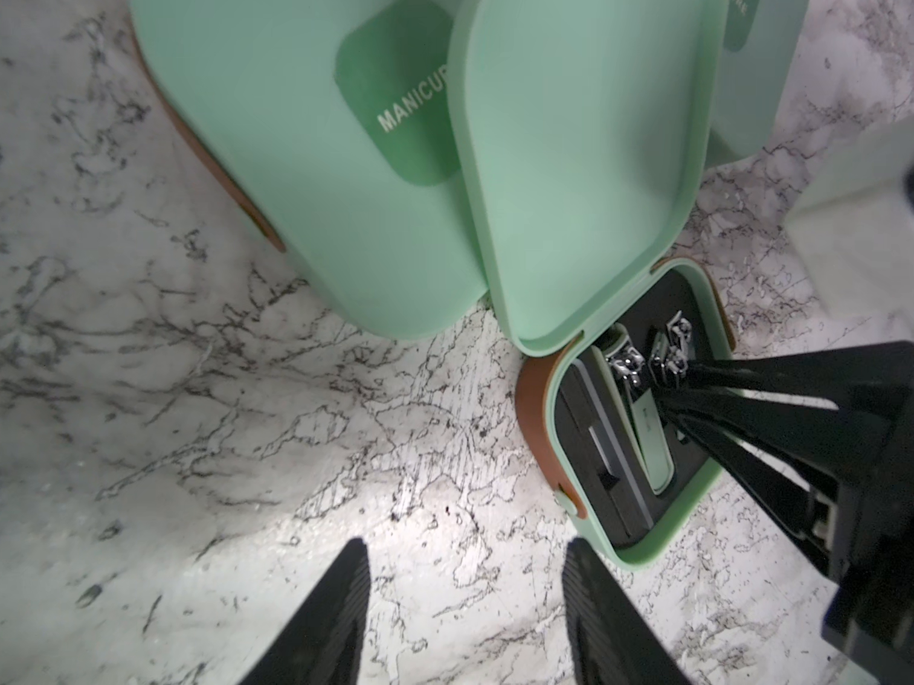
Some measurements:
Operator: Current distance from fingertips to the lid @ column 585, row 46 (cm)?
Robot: About 11.9 cm
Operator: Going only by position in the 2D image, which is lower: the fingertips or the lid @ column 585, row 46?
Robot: The fingertips
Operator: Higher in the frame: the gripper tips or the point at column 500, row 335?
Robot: The point at column 500, row 335
